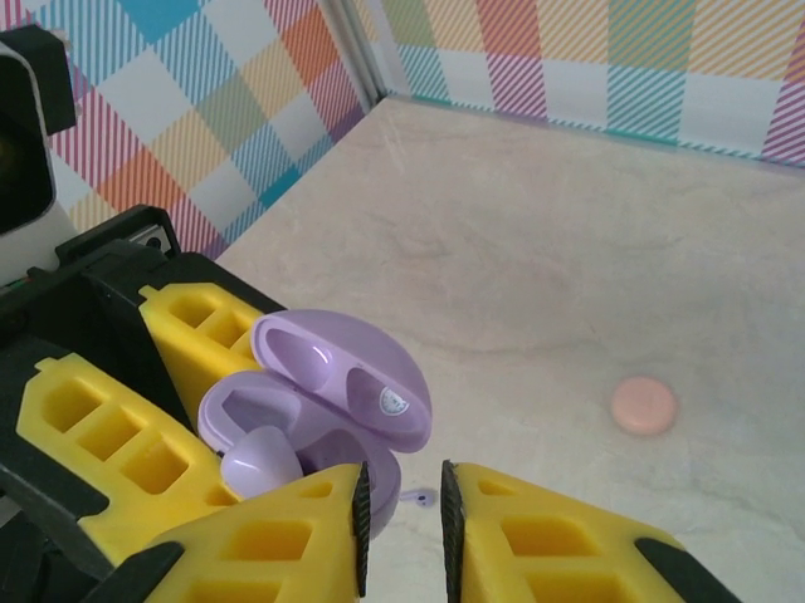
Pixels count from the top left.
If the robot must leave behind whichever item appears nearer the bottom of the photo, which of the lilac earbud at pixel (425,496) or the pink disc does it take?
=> The pink disc.
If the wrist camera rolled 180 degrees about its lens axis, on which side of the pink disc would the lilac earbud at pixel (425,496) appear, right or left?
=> Right.
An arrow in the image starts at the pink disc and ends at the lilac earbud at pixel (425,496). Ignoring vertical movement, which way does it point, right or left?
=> Left.
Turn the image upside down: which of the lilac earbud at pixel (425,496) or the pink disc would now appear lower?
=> The pink disc.
